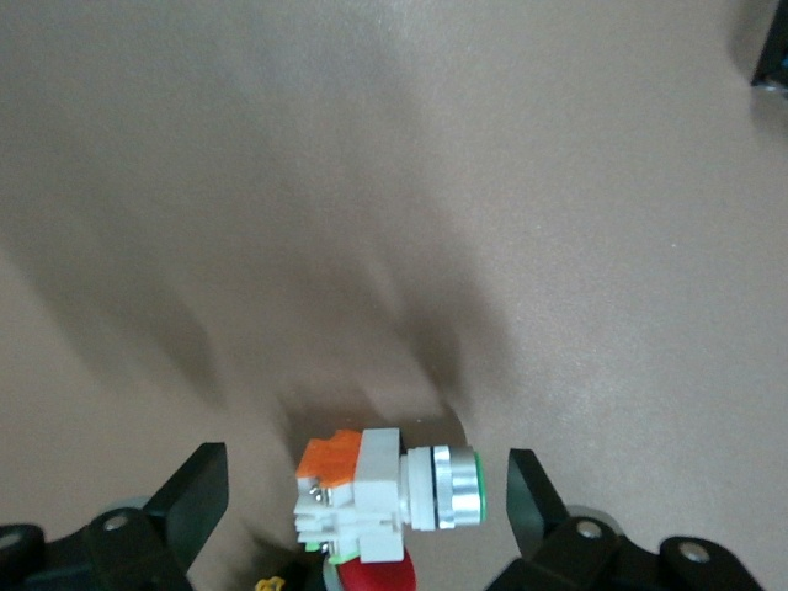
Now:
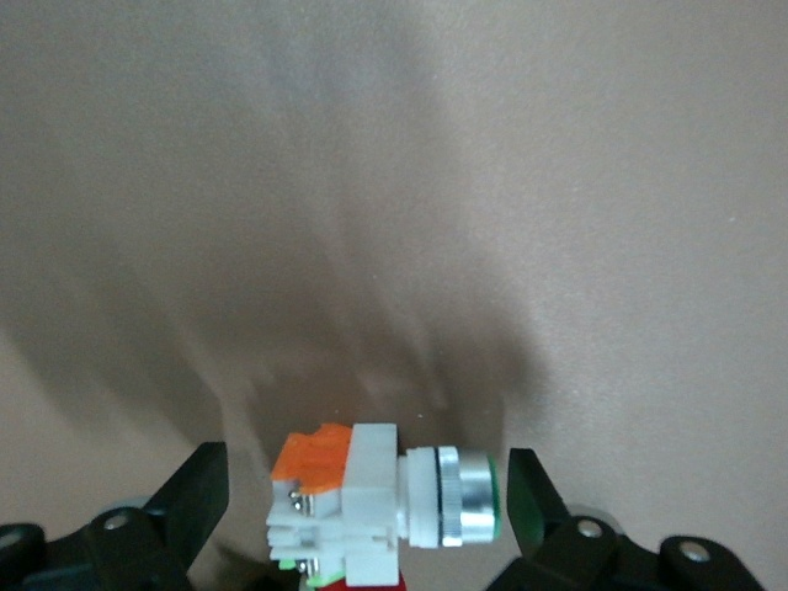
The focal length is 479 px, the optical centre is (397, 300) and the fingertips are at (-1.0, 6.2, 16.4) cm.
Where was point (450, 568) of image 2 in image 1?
[450, 549]
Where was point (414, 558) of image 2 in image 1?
[416, 539]
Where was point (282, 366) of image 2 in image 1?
[301, 383]
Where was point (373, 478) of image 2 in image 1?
[379, 473]
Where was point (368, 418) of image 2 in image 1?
[375, 424]
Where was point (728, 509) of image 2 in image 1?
[691, 493]
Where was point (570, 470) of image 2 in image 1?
[550, 463]
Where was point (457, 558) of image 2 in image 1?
[452, 538]
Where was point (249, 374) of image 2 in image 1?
[274, 391]
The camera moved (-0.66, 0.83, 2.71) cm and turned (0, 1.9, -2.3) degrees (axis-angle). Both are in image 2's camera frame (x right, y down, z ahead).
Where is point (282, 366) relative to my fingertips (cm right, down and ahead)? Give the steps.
Same point in image 1: (301, 383)
Lens distortion: small
Corrected for the turn = (301, 383) rotated by (0, -1.9, 2.3) degrees = (281, 379)
Parallax in y = 379 - 366 = 13 px
Pixels from centre = 379 - 300 = 79 px
Depth = (focal length · move down - pixels from centre · move ahead) / parallax = (479 · 0.83 - 79 · 2.71) / 13 = (397.57 - 214.09) / 13 = 183.48 / 13 = 14.1 cm
Right of the camera = (x - centre x) · depth / focal length = (282 - 397) · 14.1 / 479 = -3.4 cm
Down from the camera = (y - centre y) · depth / focal length = (366 - 300) · 14.1 / 479 = 1.9 cm
Offset = (right, down, depth) - fingertips = (-3.4, 1.9, 14.1) - (-1.0, 6.2, 16.4) = (-2.4, -4.3, -2.3) cm
If I closed now, would that point be between the fingertips? no
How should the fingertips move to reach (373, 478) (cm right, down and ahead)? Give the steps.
Same point in image 1: (379, 473)
Lens distortion: small
Corrected for the turn = (379, 473) rotated by (0, -1.9, 2.3) degrees = (356, 472)
Parallax in x = 356 - 373 = -17 px
Pixels from centre = 356 - 397 = -41 px
Depth = (focal length · move right - pixels from centre · move ahead) / parallax = (479 · (-0.66) - (-41) · 2.71) / (-17) = (-316.14 - (-111.11)) / (-17) = -205.03 / (-17) = 12.1 cm
Right of the camera = (x - centre x) · depth / focal length = (373 - 397) · 12.1 / 479 = -0.6 cm
Down from the camera = (y - centre y) · depth / focal length = (478 - 300) · 12.1 / 479 = 4.5 cm
Offset = (right, down, depth) - fingertips = (-0.6, 4.5, 12.1) - (-1.0, 6.2, 16.4) = (0.4, -1.7, -4.3) cm
If I closed now, would that point be between the fingertips? no
